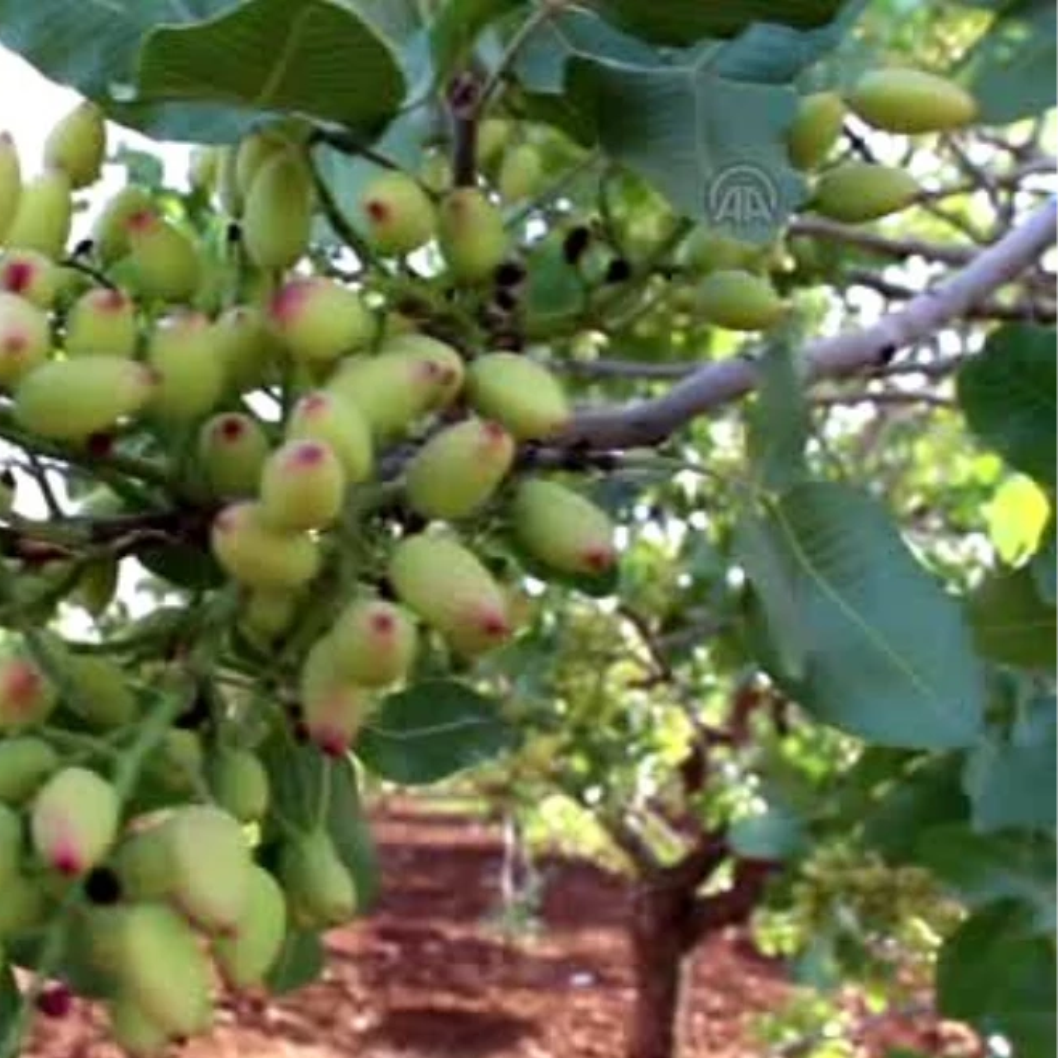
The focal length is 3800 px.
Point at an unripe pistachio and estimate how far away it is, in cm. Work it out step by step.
Location: (82, 396)
Edge pixels: (13, 410), (155, 380)
Apparent span = sqrt((155 - 13)^2 + (410 - 380)^2) = 145 px
Real span ≈ 2.3 cm
Depth = focal length * real span / apparent span = 3800 * 2.3 / 145 = 60.3 cm
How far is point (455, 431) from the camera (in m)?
0.614
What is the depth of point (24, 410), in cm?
59.1
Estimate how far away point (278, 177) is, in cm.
62.2
